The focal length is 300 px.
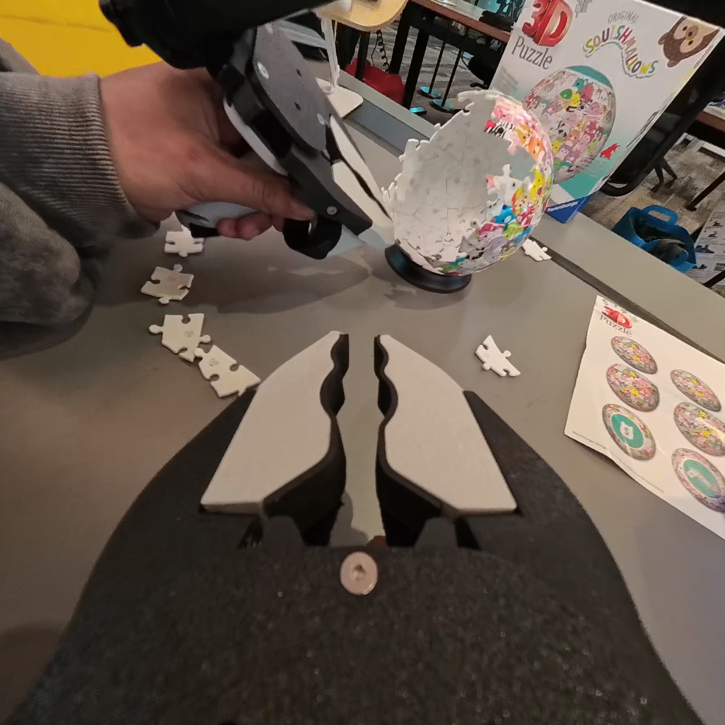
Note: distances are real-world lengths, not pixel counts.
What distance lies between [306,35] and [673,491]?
2.935 feet

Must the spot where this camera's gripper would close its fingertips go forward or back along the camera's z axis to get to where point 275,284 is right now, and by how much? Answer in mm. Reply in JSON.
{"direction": "forward", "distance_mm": 104}

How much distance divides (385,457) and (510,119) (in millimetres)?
230

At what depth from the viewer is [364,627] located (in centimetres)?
4.3

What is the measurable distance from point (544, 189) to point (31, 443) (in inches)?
13.26

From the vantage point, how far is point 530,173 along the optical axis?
19.7 centimetres

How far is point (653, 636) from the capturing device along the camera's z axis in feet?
0.524

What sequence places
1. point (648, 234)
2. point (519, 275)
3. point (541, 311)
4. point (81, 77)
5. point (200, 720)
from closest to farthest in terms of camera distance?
point (200, 720)
point (81, 77)
point (541, 311)
point (519, 275)
point (648, 234)

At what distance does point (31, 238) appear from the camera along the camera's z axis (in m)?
0.145

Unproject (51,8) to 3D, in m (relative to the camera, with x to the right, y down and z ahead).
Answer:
(-0.311, -0.354, 0.305)

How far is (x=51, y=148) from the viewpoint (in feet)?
0.457

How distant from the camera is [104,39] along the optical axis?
0.339m

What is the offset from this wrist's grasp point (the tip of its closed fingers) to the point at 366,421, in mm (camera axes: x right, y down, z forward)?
(3, 48, 52)

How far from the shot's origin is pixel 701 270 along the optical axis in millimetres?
1613

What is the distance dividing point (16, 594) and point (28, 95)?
8.23 inches

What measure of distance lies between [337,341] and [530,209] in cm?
18.4

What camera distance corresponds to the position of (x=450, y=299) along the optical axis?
11.14 inches

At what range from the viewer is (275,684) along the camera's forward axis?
0.127 ft

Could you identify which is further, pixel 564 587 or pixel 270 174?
pixel 270 174

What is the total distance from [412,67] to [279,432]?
123.35 inches

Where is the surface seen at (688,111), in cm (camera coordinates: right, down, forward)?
(116.4, -89.7, 108.6)

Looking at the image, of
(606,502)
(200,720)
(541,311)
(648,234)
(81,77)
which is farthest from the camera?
(648,234)

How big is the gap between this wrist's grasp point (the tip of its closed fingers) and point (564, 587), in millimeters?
109

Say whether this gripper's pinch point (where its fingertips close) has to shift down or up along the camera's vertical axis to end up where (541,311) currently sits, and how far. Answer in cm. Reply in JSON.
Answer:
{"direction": "up", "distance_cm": 4.0}

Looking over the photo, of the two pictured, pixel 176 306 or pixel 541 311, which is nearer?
pixel 176 306

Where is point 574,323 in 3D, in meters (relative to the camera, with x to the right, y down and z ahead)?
(0.211, -0.039, 0.303)

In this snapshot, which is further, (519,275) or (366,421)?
(519,275)
